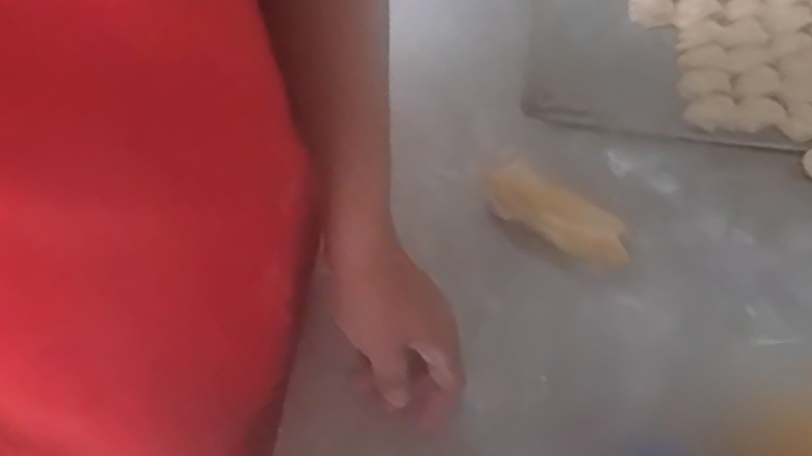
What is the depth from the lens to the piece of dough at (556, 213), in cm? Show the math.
Edges: (484, 173), (629, 259)
True size across the line of sight ~ 13.7 cm
Size in pixels = sqrt((629 - 484)**2 + (259 - 173)**2) = 169 px
Focal length ~ 760 px
Depth = focal length * true size / size in pixels = 760 * 13.7 / 169 = 61.6 cm
